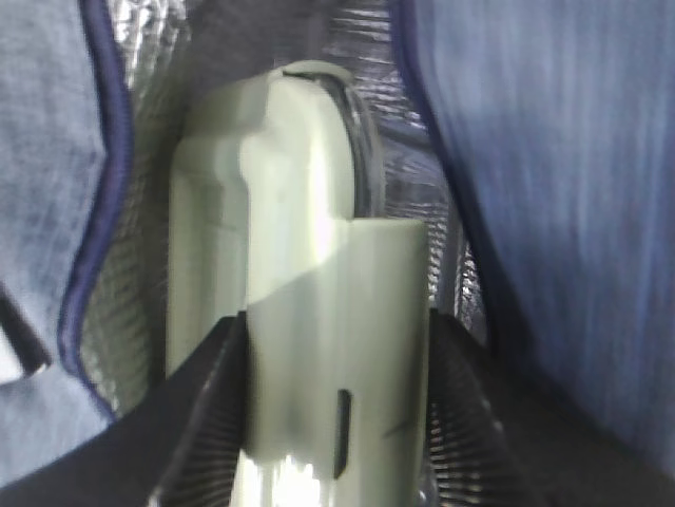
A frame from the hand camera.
[request] What's the camera depth reading for the surface at 194,255 in centimetres? Round it. Leave out the unit.
[reply] 13
[request] Where along the depth axis is the surface at 190,454, counting from the camera in centimetres? Round it. Leave out the unit.
[reply] 7
[request] 20 cm: is the surface at 285,337 farther than that from the camera? (yes/no)
[reply] No.
[request] please estimate depth for the surface at 324,386
Answer in centimetres. Round it. Leave out the unit.
[reply] 9
[request] What's the as-the-crow-flies distance from the surface at 190,454 to the surface at 457,362 in centimetres? Round it. Leave out the unit.
[reply] 5
[request] The surface at 205,276 is it farther from camera than the surface at 457,362? (yes/no)
[reply] Yes.
[request] Quick one: depth of the surface at 94,457 in centimetres? Round it. Leave out the unit.
[reply] 6
[request] Calculate the distance from the surface at 205,276 to the surface at 285,337. Answer in centimetres. Round it. Leave out the unit.
[reply] 4
